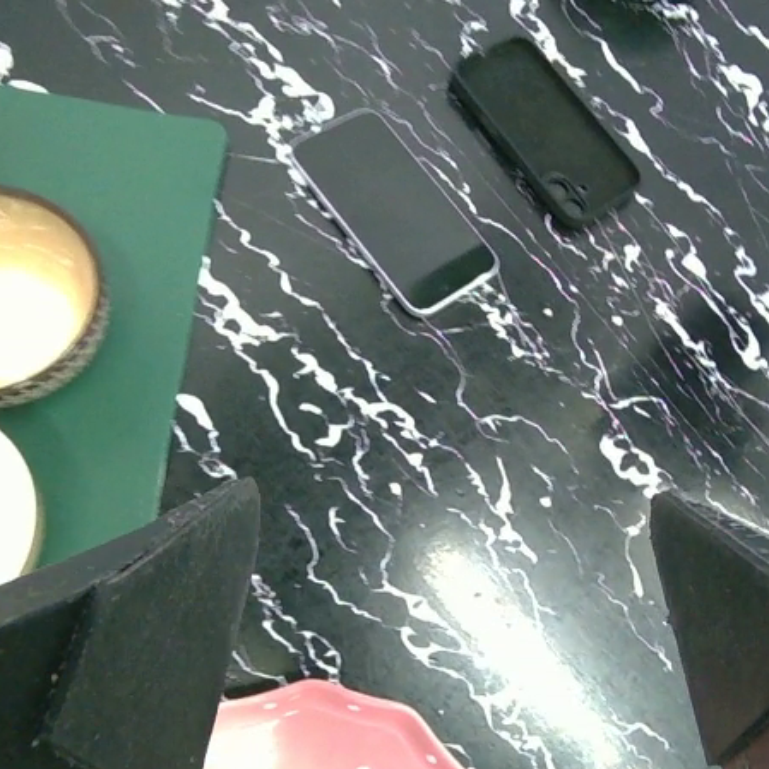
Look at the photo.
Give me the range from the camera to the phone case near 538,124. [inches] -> 18.9
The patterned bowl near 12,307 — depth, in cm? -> 34.6
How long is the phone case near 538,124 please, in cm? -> 15.2
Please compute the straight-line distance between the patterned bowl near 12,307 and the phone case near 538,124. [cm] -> 35.5
